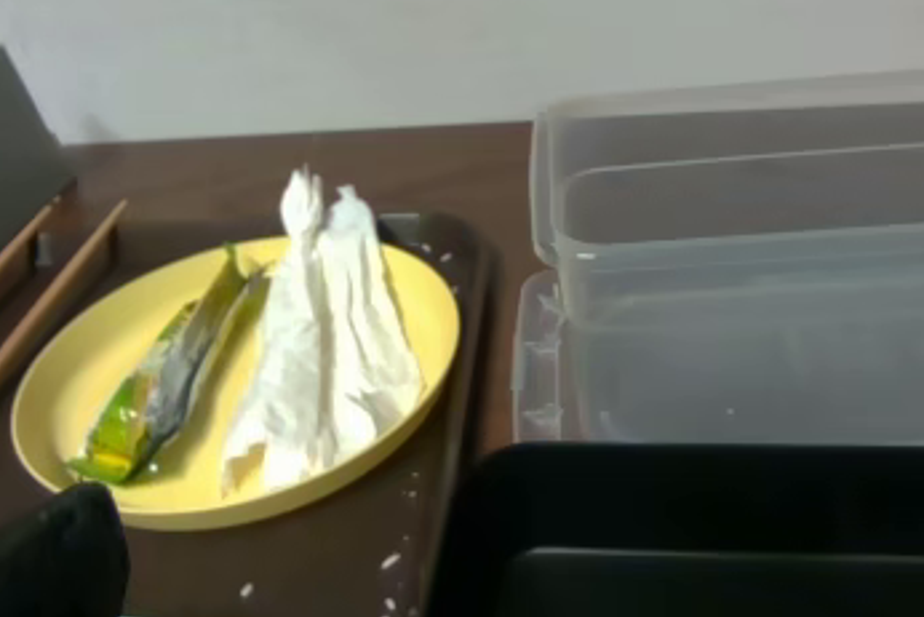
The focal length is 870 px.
Operator: Robot, how far are your fingertips from the yellow plate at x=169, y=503? [centimeters]
Robot: Approximately 27.1cm.
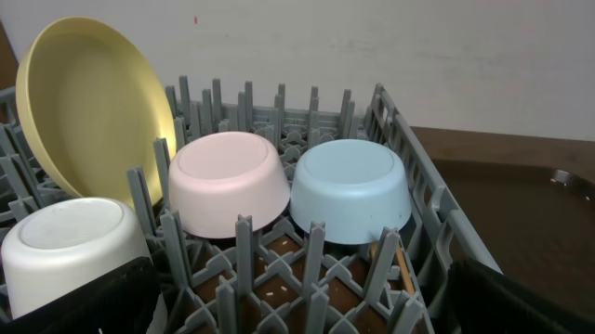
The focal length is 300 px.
Operator: Robot, how far are your fingertips from the grey rack at x=240, y=268? [centimeters]
Robot: Approximately 14.8cm.
